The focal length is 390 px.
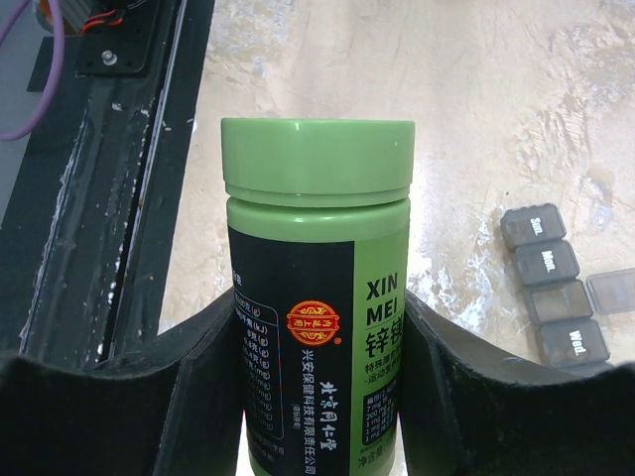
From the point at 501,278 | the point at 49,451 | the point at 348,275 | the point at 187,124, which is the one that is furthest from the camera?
the point at 187,124

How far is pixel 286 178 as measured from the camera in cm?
8.4

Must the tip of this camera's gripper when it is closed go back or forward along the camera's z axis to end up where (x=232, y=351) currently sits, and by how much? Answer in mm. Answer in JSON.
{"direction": "back", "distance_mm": 41}

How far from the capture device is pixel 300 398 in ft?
0.325

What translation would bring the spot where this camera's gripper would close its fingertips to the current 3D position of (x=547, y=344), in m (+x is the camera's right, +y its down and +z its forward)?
(0.149, 0.049, 0.108)

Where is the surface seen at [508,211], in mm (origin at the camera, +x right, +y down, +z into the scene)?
(137, -24, 290)

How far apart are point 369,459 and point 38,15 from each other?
0.517 metres

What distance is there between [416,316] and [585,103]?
0.332m

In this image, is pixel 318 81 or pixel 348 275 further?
pixel 318 81

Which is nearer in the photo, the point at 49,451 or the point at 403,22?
the point at 49,451

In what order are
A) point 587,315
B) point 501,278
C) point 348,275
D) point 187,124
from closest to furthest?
1. point 348,275
2. point 587,315
3. point 501,278
4. point 187,124

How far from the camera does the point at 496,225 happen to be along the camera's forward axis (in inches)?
12.06

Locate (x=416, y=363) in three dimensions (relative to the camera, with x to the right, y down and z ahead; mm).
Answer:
(24, 32, 104)

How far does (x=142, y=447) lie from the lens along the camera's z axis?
61 millimetres

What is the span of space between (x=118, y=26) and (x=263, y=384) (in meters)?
0.425

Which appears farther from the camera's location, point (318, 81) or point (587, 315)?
point (318, 81)

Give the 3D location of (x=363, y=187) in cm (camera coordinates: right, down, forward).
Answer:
(0.8, -1.2, 8.6)

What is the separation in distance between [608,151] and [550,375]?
1.099ft

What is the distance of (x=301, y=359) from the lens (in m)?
0.096

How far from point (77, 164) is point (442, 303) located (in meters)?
0.334

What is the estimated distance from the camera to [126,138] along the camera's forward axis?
0.353 metres

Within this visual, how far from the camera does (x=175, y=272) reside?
0.315 m

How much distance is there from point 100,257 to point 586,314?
14.51 inches

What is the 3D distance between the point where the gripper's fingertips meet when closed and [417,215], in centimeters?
18.5

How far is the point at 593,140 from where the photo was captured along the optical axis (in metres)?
0.322

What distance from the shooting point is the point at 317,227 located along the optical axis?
0.281ft

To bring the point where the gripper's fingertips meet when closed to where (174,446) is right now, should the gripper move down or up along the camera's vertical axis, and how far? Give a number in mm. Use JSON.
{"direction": "down", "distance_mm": 18}
